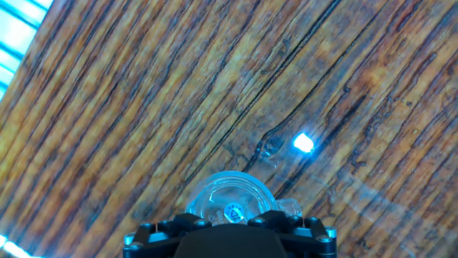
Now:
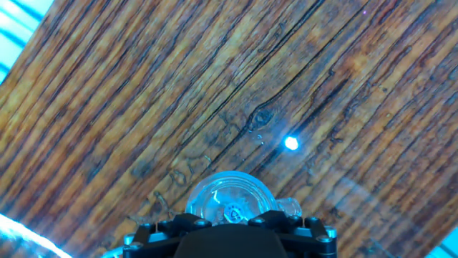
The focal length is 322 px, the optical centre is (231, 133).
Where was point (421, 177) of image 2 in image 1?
[457, 197]
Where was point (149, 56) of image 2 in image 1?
[141, 88]
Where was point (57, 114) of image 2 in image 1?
[47, 159]
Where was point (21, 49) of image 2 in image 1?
[4, 92]
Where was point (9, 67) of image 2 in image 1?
out of view
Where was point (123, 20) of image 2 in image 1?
[110, 52]
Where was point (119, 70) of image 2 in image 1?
[110, 106]
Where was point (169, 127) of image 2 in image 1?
[170, 164]
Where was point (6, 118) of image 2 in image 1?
out of view
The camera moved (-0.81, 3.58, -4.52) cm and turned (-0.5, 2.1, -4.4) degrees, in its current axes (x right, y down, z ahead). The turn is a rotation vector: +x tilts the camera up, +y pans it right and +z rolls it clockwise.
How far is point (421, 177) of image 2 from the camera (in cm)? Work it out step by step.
Match in image 1: (457, 197)
Lens distortion: small
Corrected for the turn = (457, 197) rotated by (0.5, -2.1, 4.4) degrees = (434, 209)
Disparity in y = 209 - 177 = 32 px
Pixels from centre = 209 - 133 = 76 px
Depth = (focal length · move down - pixels from centre · move ahead) / disparity = (322 · 3.58 - 76 · (-4.52)) / 32 = (1152.76 - (-343.52)) / 32 = 1496.28 / 32 = 46.8 cm
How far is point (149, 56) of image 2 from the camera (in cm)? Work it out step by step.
Match in image 1: (141, 88)
Lens distortion: small
Corrected for the turn = (141, 88) rotated by (0.5, -2.1, 4.4) degrees = (132, 77)
Disparity in y = 77 - 56 = 21 px
Pixels from centre = 77 - 133 = -56 px
Depth = (focal length · move down - pixels from centre · move ahead) / disparity = (322 · 3.58 - (-56) · (-4.52)) / 21 = (1152.76 - 253.12) / 21 = 899.64 / 21 = 42.8 cm
